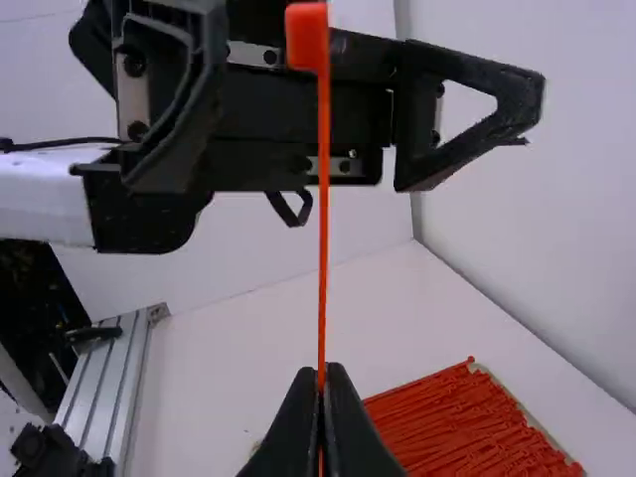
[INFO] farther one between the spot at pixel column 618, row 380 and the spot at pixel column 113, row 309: The spot at pixel column 113, row 309.
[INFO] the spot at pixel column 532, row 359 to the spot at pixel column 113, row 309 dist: 82 cm.
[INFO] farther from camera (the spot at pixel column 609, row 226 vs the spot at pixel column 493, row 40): The spot at pixel column 493, row 40.
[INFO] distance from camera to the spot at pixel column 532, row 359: 61 cm.
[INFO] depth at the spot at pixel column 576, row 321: 58 cm.
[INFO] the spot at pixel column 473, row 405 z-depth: 54 cm.
